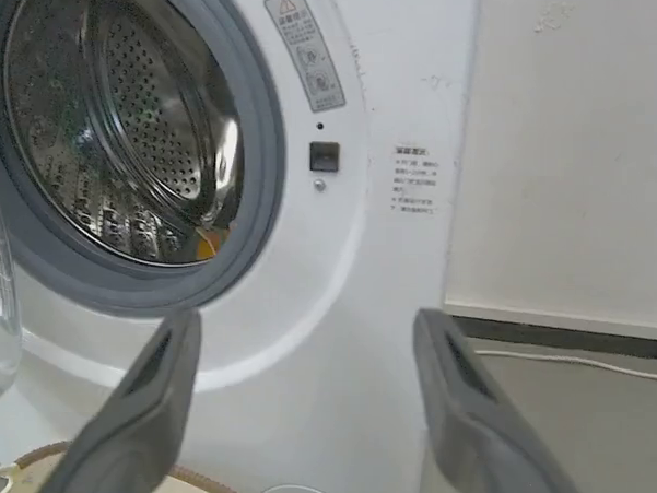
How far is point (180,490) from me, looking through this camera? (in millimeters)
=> approximately 540 millimeters
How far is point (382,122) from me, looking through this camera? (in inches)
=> approximately 14.7 inches
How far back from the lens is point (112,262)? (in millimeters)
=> approximately 561 millimeters
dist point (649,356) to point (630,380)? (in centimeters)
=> approximately 7.1 centimeters
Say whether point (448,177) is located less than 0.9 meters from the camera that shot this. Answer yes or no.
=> yes
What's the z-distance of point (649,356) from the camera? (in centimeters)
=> approximately 95.9 centimeters
